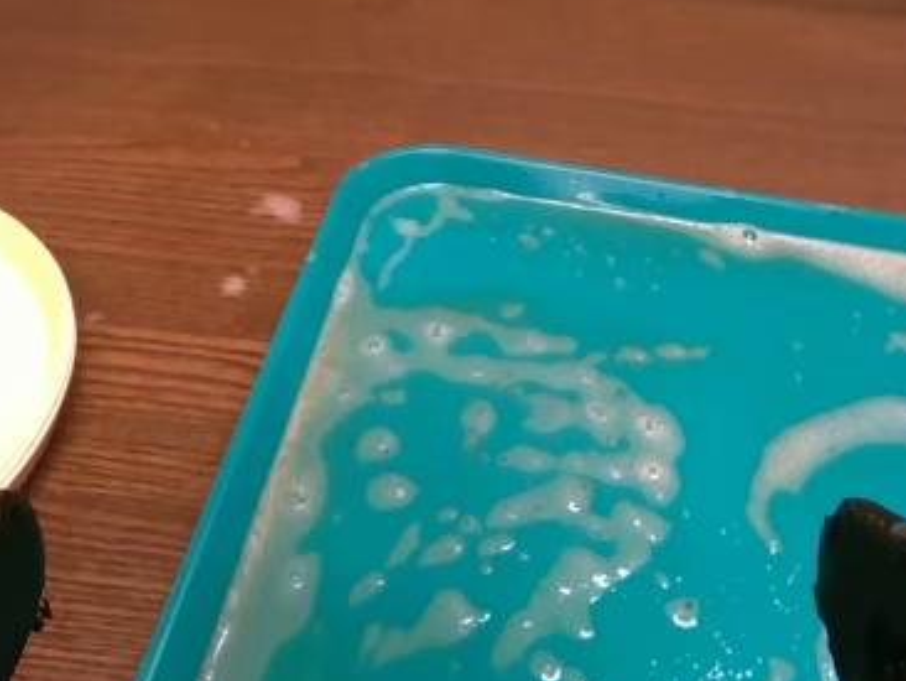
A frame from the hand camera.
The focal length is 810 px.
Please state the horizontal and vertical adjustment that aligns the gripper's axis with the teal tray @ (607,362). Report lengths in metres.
0.067 right, 0.099 down

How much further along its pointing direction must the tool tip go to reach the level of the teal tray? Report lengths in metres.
0.183

